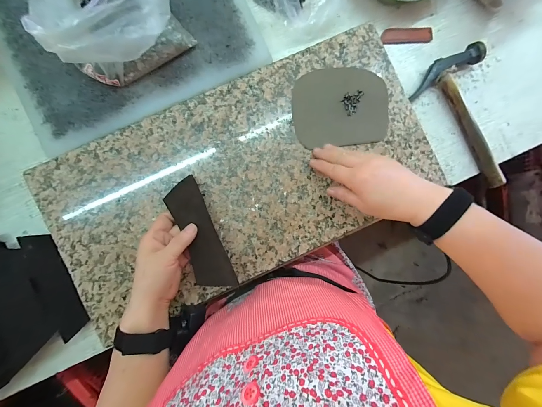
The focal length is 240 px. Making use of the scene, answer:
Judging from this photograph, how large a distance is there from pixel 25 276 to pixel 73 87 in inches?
11.14

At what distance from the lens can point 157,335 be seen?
29.4cm

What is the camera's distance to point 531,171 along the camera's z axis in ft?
2.468

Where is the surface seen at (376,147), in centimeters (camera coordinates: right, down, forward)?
(17.0, -8.9, 38.0)

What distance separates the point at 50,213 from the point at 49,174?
5.8cm

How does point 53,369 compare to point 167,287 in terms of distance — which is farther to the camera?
point 53,369

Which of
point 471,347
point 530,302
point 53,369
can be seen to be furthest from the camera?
point 471,347

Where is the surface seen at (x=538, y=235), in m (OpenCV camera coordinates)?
(0.858, 0.104, 0.755)

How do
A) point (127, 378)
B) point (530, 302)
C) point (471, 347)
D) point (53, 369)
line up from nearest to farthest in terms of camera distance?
point (530, 302), point (127, 378), point (53, 369), point (471, 347)

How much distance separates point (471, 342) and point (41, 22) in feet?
5.404

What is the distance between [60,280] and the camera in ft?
1.161

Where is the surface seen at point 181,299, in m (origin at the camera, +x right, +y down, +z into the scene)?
(-0.137, 0.148, 0.363)

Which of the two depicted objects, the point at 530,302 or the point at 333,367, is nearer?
the point at 333,367

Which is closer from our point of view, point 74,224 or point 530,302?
point 530,302

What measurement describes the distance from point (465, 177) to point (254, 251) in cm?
39.0

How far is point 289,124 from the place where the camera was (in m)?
0.375

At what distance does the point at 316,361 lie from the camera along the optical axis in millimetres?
197

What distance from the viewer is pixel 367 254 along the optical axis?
1.181 m

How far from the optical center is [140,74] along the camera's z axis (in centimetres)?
35.0

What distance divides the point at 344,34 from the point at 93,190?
0.464m

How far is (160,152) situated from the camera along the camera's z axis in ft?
1.197

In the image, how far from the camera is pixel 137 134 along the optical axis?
1.195 feet

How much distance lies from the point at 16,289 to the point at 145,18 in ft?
1.277
